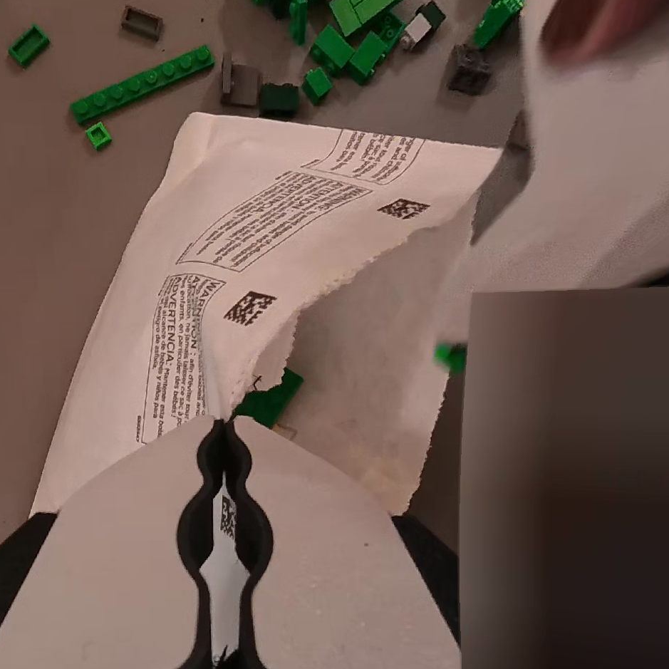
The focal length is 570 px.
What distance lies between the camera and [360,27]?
0.29 m

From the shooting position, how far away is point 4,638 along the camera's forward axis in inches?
2.36

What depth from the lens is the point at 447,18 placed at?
313mm

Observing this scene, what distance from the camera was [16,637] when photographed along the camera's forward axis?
0.199 feet

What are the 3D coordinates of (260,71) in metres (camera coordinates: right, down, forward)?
(-0.037, -0.108, 0.279)

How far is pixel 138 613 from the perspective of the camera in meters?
0.07

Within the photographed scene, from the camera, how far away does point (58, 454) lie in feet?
0.71

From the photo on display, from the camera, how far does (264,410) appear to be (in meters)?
0.23

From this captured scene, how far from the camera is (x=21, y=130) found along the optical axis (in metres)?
0.25

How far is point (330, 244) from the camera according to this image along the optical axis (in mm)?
167
